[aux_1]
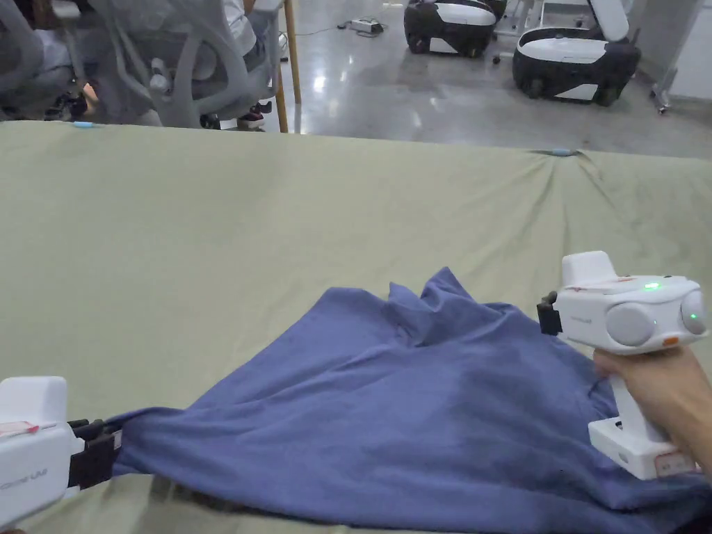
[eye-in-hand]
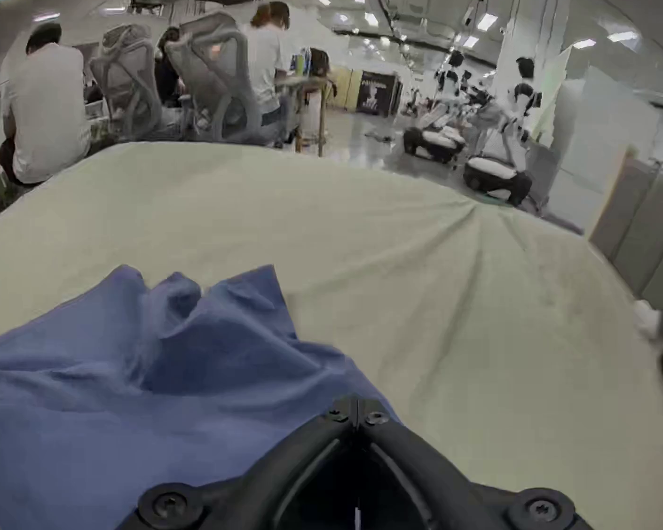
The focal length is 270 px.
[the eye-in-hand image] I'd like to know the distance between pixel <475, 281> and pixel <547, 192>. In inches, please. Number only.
108.5

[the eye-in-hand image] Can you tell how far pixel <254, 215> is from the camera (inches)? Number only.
17.3

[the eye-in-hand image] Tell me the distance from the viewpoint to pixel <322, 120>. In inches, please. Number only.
84.8

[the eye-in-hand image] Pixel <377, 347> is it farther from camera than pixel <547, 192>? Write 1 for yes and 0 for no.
0

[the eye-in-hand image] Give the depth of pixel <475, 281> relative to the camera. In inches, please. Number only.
14.0

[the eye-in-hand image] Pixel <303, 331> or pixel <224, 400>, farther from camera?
pixel <303, 331>

